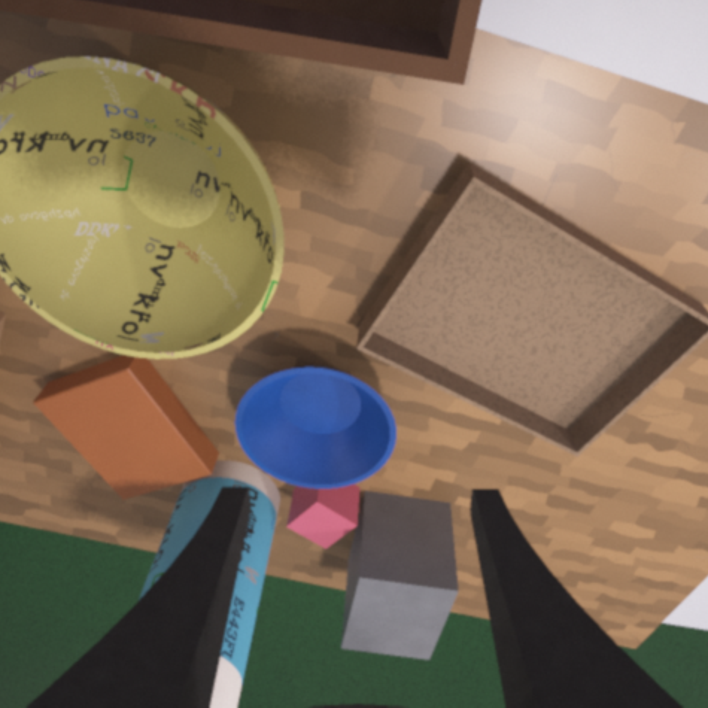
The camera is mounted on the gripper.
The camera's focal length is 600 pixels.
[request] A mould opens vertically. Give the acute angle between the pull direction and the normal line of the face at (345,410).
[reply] 0 deg
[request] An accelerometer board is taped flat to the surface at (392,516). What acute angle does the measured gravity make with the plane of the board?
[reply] 0 deg
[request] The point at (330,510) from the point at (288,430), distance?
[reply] 2.3 in
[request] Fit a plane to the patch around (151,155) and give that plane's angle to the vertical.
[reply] 90 deg
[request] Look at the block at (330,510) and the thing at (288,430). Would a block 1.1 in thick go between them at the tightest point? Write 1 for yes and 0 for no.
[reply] 0
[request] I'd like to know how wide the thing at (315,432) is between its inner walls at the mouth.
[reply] 3.2 in
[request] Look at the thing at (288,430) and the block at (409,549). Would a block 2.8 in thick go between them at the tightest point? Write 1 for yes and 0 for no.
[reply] 0
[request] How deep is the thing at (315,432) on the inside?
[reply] 1.0 in
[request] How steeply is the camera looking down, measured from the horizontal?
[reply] 55 deg
